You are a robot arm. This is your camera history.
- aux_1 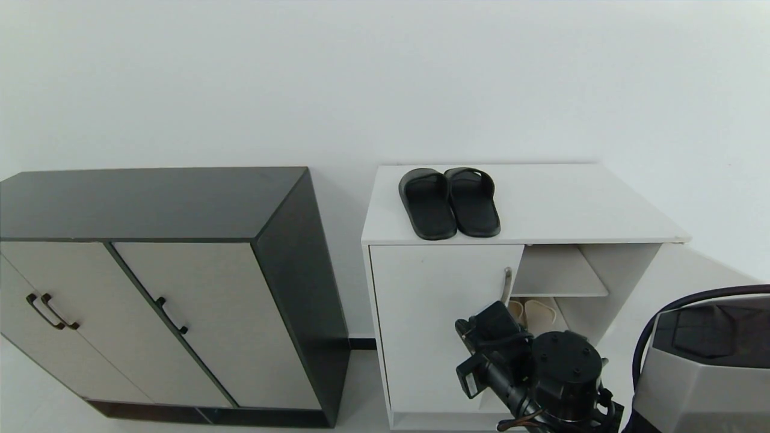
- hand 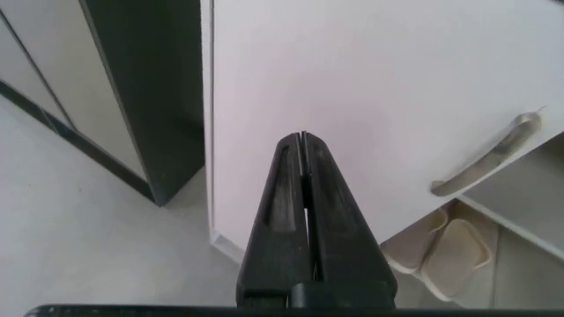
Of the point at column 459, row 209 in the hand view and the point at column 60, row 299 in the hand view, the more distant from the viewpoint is the point at column 60, row 299 in the hand view.
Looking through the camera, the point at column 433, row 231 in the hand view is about 57.3 cm away.
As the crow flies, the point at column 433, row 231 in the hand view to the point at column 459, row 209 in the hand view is 8.1 cm.
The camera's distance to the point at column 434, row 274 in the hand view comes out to 52.1 cm.
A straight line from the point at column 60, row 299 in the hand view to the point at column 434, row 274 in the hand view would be 85.3 cm long.
